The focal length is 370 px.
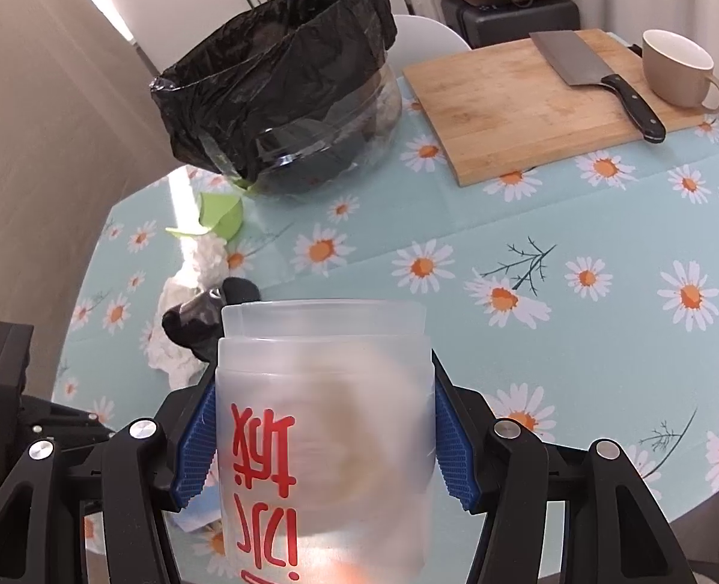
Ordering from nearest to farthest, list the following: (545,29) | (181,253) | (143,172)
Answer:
1. (181,253)
2. (545,29)
3. (143,172)

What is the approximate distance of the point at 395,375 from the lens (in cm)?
9.0

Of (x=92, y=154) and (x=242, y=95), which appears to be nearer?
(x=242, y=95)

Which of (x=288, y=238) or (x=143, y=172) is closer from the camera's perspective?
(x=288, y=238)

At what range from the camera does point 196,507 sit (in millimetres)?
256

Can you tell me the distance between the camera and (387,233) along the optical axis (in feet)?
1.128

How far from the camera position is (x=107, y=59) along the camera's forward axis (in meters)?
0.838

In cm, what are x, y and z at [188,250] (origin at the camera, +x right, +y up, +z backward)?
(-21.6, 5.1, -43.2)

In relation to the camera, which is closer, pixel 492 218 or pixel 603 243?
pixel 603 243

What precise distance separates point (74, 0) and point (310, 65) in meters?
1.243

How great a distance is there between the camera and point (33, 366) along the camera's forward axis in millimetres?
514

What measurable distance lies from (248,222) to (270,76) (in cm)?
20.4

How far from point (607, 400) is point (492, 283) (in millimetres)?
132

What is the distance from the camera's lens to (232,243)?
40.8 centimetres

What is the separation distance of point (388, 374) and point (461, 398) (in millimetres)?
24

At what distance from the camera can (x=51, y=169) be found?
2.053 ft

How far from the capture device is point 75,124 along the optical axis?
28.00 inches

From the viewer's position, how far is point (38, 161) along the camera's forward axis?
58.7cm

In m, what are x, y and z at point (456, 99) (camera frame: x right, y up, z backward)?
(0.121, 0.225, -0.388)

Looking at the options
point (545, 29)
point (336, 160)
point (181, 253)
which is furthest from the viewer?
point (545, 29)

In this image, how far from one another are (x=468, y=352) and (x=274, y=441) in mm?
211

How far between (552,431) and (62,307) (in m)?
0.885

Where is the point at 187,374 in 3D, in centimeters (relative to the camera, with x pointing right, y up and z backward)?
(-16.3, -8.2, -32.2)
